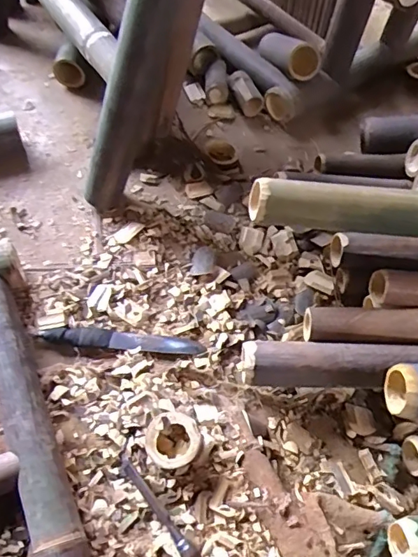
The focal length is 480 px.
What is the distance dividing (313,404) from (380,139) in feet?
1.895

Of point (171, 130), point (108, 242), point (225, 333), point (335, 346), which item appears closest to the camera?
point (335, 346)

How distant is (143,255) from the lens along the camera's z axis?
86.0cm

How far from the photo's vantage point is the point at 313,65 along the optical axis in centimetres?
108.2

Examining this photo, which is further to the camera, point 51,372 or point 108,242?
point 108,242

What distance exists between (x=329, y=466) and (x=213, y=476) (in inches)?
6.61

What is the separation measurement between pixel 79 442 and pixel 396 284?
51.2 centimetres

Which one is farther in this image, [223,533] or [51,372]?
[51,372]

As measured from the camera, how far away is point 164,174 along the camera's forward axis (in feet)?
3.201

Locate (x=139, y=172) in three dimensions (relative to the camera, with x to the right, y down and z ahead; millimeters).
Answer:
(-138, -208, 965)

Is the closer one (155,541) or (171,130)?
(155,541)

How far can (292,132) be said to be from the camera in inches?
42.52

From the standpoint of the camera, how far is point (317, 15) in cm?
108.6

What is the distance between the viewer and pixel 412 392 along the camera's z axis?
1.919 feet

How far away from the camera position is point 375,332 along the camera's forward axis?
692 mm

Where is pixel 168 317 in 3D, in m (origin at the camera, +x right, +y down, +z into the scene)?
(-0.068, 0.067, 0.810)

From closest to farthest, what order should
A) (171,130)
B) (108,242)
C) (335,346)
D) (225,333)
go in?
(335,346)
(225,333)
(108,242)
(171,130)

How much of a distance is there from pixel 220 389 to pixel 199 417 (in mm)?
55

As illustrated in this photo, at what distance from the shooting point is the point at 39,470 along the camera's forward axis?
60.7 centimetres

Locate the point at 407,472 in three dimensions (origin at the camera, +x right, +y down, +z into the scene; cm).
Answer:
(29.2, 28.5, 70.4)

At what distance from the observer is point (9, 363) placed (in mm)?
682

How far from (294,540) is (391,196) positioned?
1.577ft

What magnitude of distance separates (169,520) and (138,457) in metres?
0.094
